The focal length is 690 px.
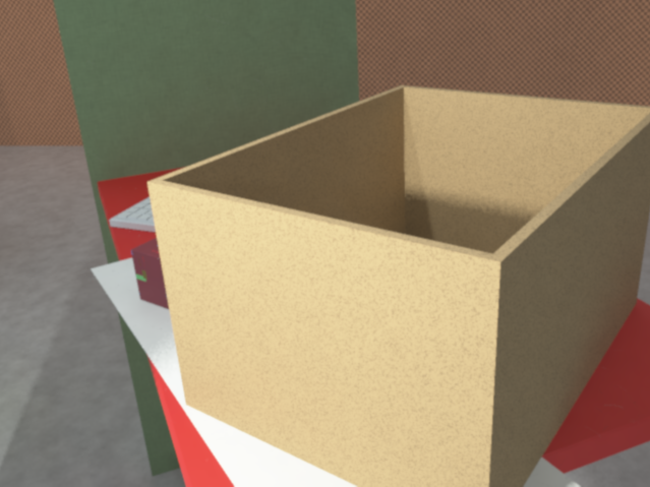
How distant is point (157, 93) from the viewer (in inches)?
49.63

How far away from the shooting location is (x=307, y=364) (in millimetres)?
516

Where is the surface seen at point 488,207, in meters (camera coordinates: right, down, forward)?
(0.196, -0.043, 0.821)

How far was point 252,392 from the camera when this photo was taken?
22.50 inches

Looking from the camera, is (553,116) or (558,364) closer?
(558,364)

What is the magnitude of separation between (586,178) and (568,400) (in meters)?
0.202

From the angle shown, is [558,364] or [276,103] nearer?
[558,364]

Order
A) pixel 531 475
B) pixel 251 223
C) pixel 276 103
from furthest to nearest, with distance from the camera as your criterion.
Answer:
pixel 276 103 > pixel 531 475 > pixel 251 223

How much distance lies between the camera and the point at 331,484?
0.538 m

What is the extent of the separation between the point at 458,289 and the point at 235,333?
0.711 feet

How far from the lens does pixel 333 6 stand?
1.324m

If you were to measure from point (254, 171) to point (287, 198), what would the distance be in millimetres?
60

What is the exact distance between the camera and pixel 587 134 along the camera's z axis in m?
0.720

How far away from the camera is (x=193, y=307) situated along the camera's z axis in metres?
0.577

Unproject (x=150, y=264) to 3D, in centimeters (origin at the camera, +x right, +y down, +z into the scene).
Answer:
(-20.3, 2.5, 79.9)

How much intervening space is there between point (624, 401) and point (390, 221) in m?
0.360

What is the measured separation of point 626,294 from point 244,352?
0.404 meters

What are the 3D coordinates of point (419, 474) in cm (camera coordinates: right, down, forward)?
(6.7, 16.4, 48.7)

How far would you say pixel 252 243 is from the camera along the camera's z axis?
0.503 m

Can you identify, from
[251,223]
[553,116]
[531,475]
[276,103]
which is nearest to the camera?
[251,223]

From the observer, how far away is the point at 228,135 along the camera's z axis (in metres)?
1.340

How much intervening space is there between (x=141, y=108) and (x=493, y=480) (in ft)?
3.299
